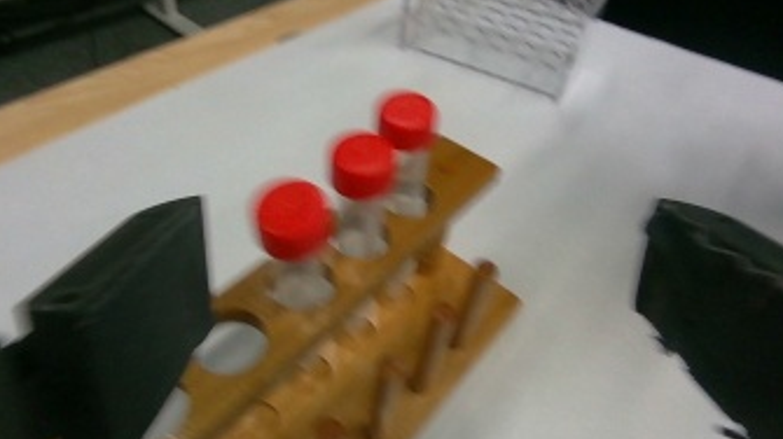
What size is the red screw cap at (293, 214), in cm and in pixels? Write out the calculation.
True size ≈ 2.2 cm
Endpoints: (286, 180), (302, 258)
Size in the image = √((302 − 286)² + (258 − 180)²) = 80 px
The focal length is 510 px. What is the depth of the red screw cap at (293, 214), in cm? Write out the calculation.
Depth = focal length × true size / size in the image = 510 × 2.2 / 80 = 14.0 cm
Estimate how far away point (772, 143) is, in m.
0.406
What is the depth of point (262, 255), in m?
0.291
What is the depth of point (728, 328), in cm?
7.0
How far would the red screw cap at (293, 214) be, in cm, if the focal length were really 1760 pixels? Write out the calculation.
Depth = focal length × true size / size in the image = 1760 × 2.2 / 80 = 48.4 cm
